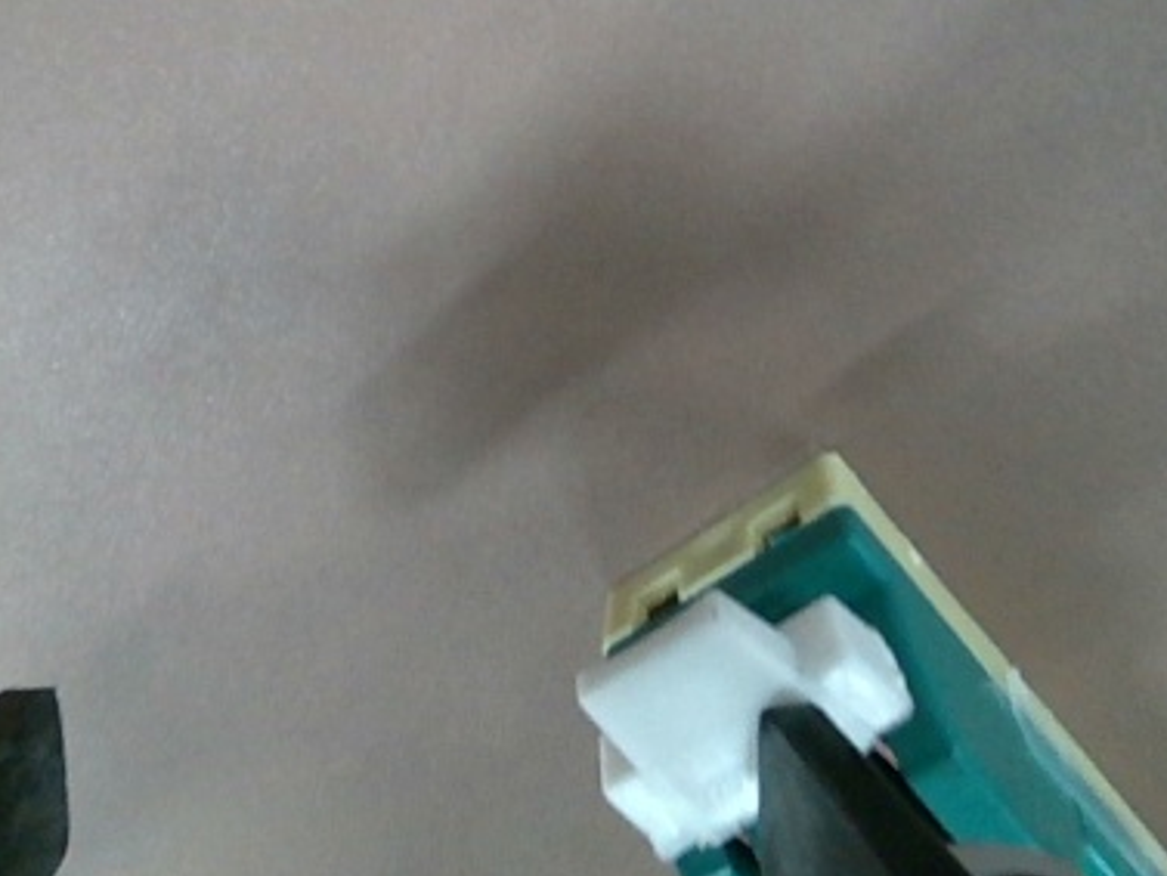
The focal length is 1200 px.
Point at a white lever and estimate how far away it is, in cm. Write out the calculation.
Pixel: (722, 713)
Edges: (604, 789), (864, 622)
Size in pixels = sqrt((864 - 604)^2 + (789 - 622)^2) = 309 px
Actual size ≈ 3.9 cm
Distance from the camera = focal length * actual size / size in pixels = 1200 * 3.9 / 309 = 15.1 cm
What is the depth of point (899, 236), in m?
0.166
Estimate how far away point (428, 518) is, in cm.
19.2
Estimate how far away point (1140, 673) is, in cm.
17.9
